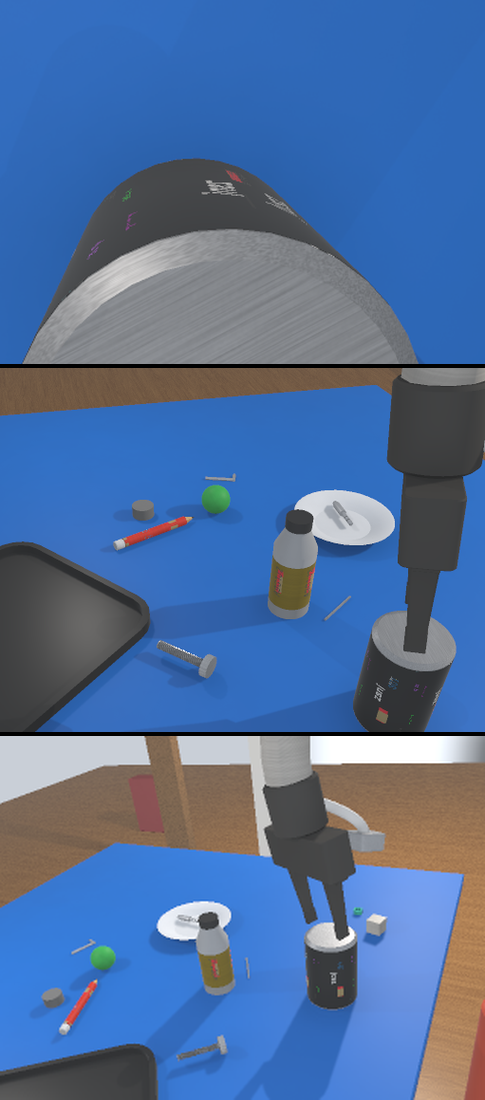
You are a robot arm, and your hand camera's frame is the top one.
1. Can you measure the can near x=211, y=357 to the surface at x=424, y=157? No need to be exact. Tell me briefly.
~14 cm
2. is the can near x=211, y=357 closer than 6.8 cm to the camera
Answer yes or no.
No
3. What's the distance to the surface at x=424, y=157 from the camera position? No need to be exact. Tell me briefly.
It's roughly 23 cm from the lens.
4. what is distance between the surface at x=427, y=244 and the surface at x=22, y=5
No need to be exact. Tell me briefly.
I'd say 15 cm.
5. What distance is the surface at x=210, y=7 from the camera at? No need to be exact. Tell me briefly.
Estimated at 21 cm.
6. The surface at x=264, y=199 is how far from the surface at x=228, y=244? No need to be exact. Tell me briefly.
roughly 4 cm
7. Can you estimate how far the surface at x=220, y=103 is from the surface at x=210, y=7? No need to be exact. Tell me briefly.
3 cm
8. Assess if the surface at x=228, y=244 is at a larger distance from the camera than the surface at x=220, y=103. Answer yes or no.
No
